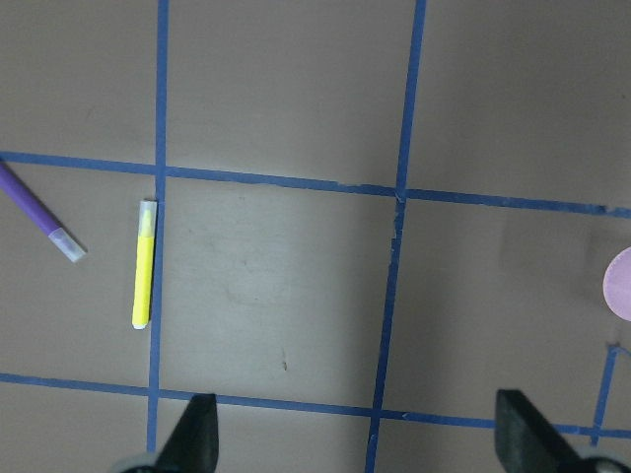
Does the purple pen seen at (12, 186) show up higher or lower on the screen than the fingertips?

higher

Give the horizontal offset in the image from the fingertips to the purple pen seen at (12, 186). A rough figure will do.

left 32 centimetres

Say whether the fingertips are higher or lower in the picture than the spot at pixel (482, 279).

lower

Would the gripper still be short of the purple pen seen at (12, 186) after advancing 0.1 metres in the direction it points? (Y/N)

Y

